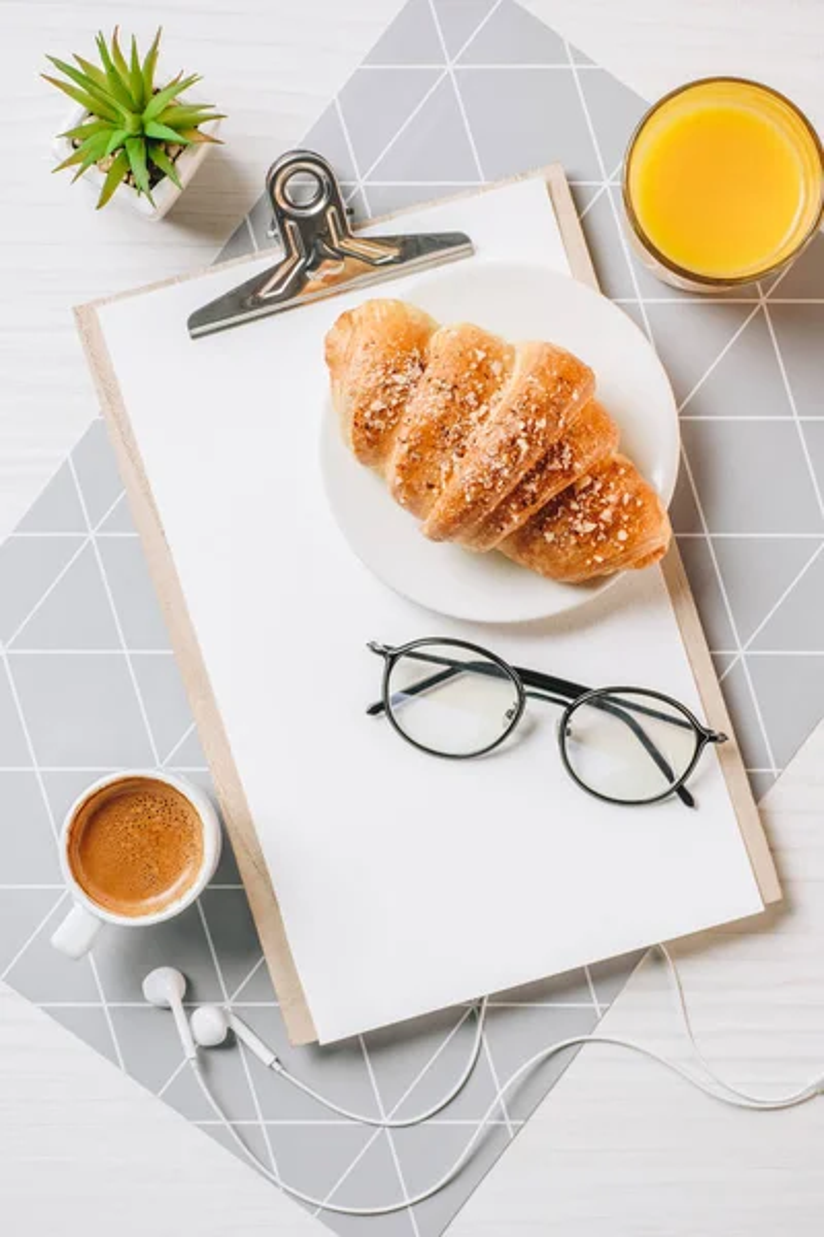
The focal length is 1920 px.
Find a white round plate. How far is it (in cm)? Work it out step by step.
Location: (511, 320)
Endpoints: (408, 596), (598, 295)
Apparent size = sqrt((598 - 408)^2 + (596 - 295)^2) = 356 px
True size: about 13.5 cm
Distance = focal length * true size / apparent size = 1920 * 13.5 / 356 = 72.8 cm
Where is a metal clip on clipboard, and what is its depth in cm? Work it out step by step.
Location: (320, 250)
Endpoints: (192, 314), (464, 233)
Apparent size = sqrt((464 - 192)^2 + (314 - 233)^2) = 284 px
True size: about 11.0 cm
Distance = focal length * true size / apparent size = 1920 * 11.0 / 284 = 74.4 cm
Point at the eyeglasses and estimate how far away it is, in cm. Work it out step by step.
Location: (590, 720)
Endpoints: (384, 675), (697, 761)
Apparent size = sqrt((697 - 384)^2 + (761 - 675)^2) = 325 px
True size: about 12.7 cm
Distance = focal length * true size / apparent size = 1920 * 12.7 / 325 = 75.0 cm
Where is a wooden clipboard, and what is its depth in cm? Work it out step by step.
Location: (204, 691)
Endpoints: (81, 332), (767, 901)
Apparent size = sqrt((767 - 81)^2 + (901 - 332)^2) = 891 px
True size: about 34.9 cm
Distance = focal length * true size / apparent size = 1920 * 34.9 / 891 = 75.2 cm
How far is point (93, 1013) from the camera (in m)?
0.77
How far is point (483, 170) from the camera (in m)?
0.76
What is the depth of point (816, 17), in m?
0.76
